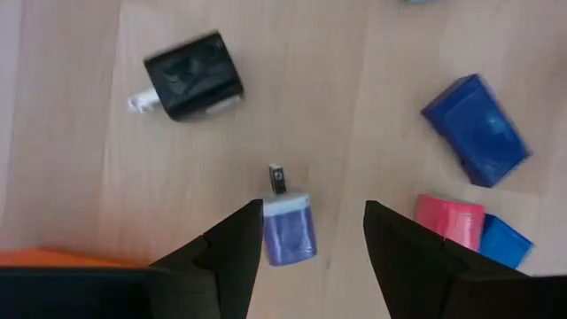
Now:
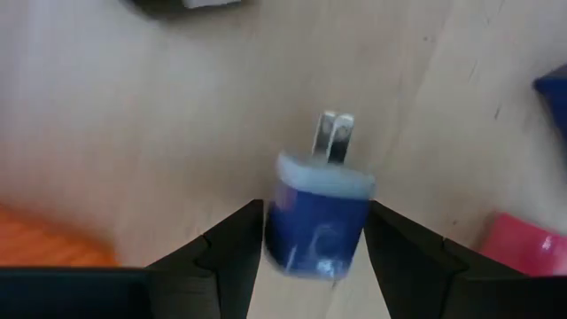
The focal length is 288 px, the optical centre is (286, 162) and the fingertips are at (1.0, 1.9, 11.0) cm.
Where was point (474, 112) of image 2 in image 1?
[389, 136]
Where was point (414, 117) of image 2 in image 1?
[353, 147]
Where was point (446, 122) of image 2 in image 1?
[373, 146]
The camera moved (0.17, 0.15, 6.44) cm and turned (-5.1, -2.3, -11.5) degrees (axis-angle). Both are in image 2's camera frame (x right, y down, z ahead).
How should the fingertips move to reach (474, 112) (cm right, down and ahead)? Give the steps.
In image 1: (389, 136)
Lens distortion: small
Corrected for the turn = (389, 136) rotated by (5.1, 2.3, 11.5) degrees = (409, 132)
Parallax in x = 409 − 474 = -65 px
Pixels from centre = 409 − 286 = 123 px
Depth = (focal length × move right − pixels from centre × move ahead) ÷ parallax = (288 × 0.17 − 123 × 6.44) ÷ (-65) = (48.96 − 792.12) ÷ (-65) = -743.16 ÷ (-65) = 11.4 cm
Right of the camera ≈ 7.6 cm
Down from the camera ≈ -2.0 cm
From the fingertips = (right, down, depth) − fingertips = (7.6, -2.0, 11.4) − (1.0, 1.9, 11.0) = (6.6, -3.9, 0.4) cm
Would the fingertips close on that exact spot? no
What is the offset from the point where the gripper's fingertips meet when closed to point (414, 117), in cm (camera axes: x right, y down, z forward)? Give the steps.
In image 1: (353, 147)
Lens distortion: small
Corrected for the turn = (353, 147) rotated by (5.1, 2.3, 11.5) degrees = (370, 136)
Parallax in x = 370 − 414 = -44 px
Pixels from centre = 370 − 286 = 84 px
Depth = (focal length × move right − pixels from centre × move ahead) ÷ parallax = (288 × 0.17 − 84 × 6.44) ÷ (-44) = (48.96 − 540.96) ÷ (-44) = -492 ÷ (-44) = 11.2 cm
Right of the camera = (x − centre x) × depth ÷ focal length = (414 − 286) × 11.2 ÷ 288 = 5.0 cm
Down from the camera = (y − centre y) × depth ÷ focal length = (117 − 162) × 11.2 ÷ 288 = -1.7 cm
From the fingertips = (right, down, depth) − fingertips = (5.0, -1.7, 11.2) − (1.0, 1.9, 11.0) = (4.0, -3.6, 0.2) cm
Would the fingertips close on that exact spot? no
